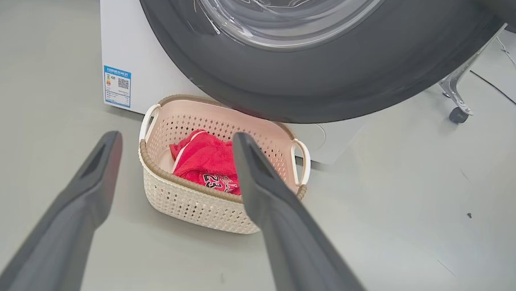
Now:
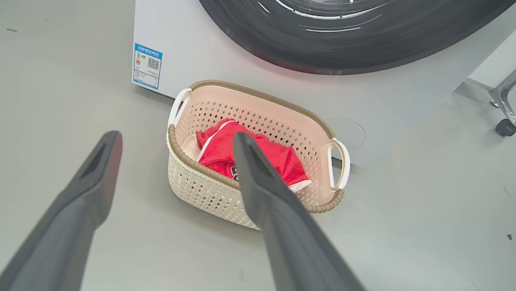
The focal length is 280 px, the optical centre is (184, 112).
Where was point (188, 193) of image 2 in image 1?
[164, 204]
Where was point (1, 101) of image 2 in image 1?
out of view
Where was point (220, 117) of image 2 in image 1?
[191, 129]
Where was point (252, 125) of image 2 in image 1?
[221, 134]
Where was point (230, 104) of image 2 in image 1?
[199, 115]
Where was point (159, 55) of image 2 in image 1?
[128, 74]
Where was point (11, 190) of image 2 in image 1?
out of view
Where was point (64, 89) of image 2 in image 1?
[37, 115]
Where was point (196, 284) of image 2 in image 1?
out of view
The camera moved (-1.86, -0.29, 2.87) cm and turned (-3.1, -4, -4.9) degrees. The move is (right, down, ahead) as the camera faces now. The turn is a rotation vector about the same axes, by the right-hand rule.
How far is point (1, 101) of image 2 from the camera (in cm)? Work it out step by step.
Match in image 1: out of view, so can't triangulate
Depth ~ 51.5 cm
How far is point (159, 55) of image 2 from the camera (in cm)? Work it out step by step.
Match in image 1: (128, 74)
Lens distortion: small
Corrected for the turn = (128, 74) rotated by (3.1, 4, 4.9) degrees = (152, 55)
Shift in x = 152 - 159 = -7 px, too small to triangulate
Depth ~ 55.6 cm
